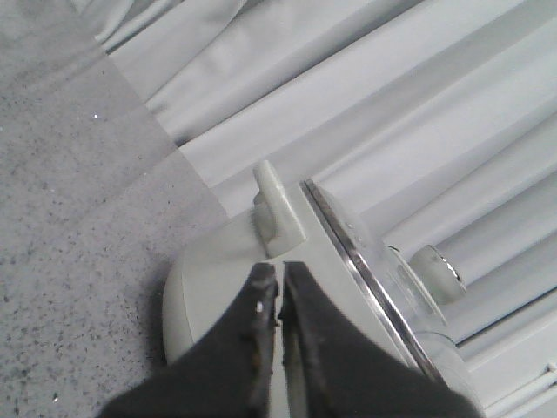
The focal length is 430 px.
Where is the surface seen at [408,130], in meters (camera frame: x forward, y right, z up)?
(0.706, 0.213, 0.101)

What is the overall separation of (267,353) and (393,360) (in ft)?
0.082

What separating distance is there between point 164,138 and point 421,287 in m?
0.450

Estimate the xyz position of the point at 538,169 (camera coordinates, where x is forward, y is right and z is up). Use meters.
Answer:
(0.748, 0.448, 0.038)

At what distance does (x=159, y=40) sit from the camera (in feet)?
1.970

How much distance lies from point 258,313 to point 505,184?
0.771 metres

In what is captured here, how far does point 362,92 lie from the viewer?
2.113 ft

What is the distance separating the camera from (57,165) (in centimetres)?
31.6

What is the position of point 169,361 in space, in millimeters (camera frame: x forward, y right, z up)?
(269, -68, -106)

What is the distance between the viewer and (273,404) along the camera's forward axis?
0.084 metres

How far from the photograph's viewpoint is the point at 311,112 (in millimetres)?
651

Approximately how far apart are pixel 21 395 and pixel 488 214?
0.802 meters

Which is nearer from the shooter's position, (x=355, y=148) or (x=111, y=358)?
(x=111, y=358)

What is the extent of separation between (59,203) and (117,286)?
6.8cm

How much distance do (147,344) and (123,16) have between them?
18.67 inches

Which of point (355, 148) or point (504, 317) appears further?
point (504, 317)

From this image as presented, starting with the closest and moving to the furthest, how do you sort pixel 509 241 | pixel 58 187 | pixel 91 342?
1. pixel 91 342
2. pixel 58 187
3. pixel 509 241

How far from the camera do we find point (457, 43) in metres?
0.639

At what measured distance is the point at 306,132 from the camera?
65.8cm

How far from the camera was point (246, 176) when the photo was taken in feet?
2.231

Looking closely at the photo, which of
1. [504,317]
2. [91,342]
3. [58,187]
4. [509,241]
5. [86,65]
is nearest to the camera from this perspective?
[91,342]

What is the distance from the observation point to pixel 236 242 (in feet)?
0.950

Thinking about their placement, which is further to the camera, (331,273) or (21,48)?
(21,48)
